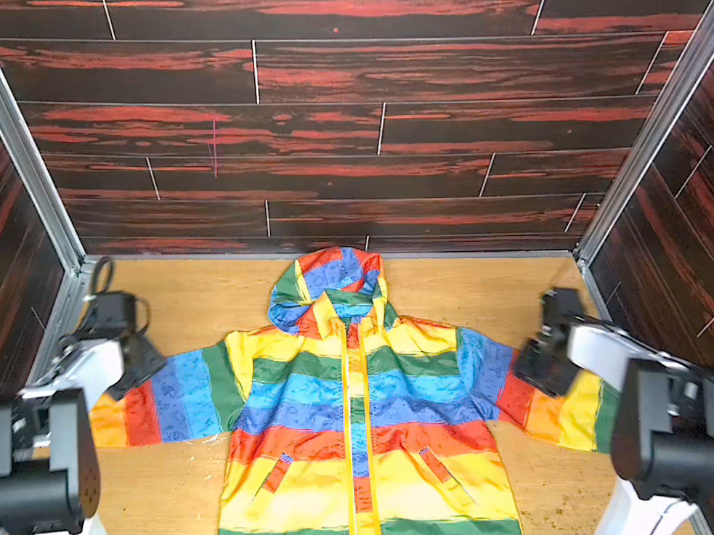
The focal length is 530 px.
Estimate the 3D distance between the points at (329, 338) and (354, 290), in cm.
13.9
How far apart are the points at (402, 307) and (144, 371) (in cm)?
55.4
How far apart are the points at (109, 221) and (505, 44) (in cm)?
86.3
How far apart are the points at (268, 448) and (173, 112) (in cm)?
62.2
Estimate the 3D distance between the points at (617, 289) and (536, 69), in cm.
51.6
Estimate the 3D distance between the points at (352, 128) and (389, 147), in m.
0.081
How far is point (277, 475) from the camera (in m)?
0.903
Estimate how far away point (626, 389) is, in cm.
56.3
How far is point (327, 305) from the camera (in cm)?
108.7
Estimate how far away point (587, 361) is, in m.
0.703
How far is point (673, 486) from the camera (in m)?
0.526
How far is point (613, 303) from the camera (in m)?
1.169
